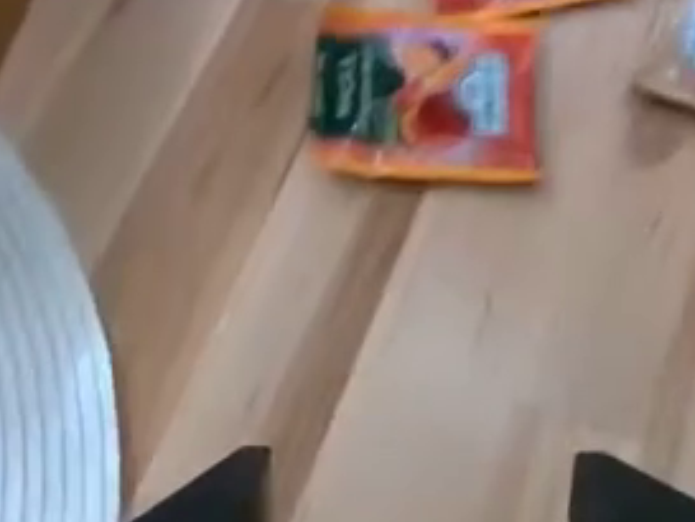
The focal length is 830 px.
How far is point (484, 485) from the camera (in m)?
0.236
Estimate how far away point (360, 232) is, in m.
0.263
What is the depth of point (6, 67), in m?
0.284
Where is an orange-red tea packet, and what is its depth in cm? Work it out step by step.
Position in the image: (426, 77)
Edges: (313, 89), (534, 106)
Size in pixels = sqrt((534 - 313)^2 + (106 - 89)^2) = 222 px
Actual size: about 7.4 cm
Distance = focal length * actual size / size in pixels = 830 * 7.4 / 222 = 27.7 cm
